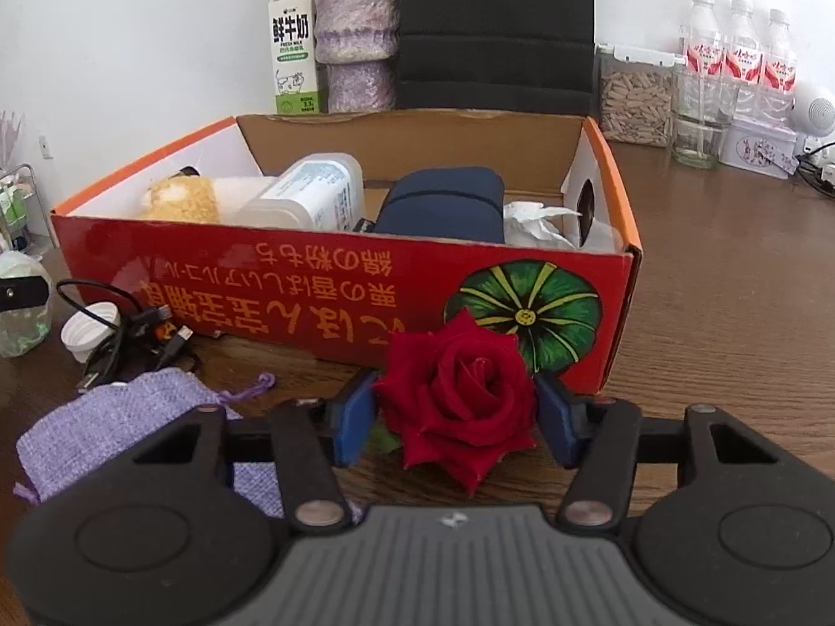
The camera sees the yellow plush toy at a depth of twenty-five centimetres.
The red rose is roughly four centimetres across.
The red rose at (x=458, y=395) and the white cap at (x=88, y=330) are twenty-three centimetres apart.
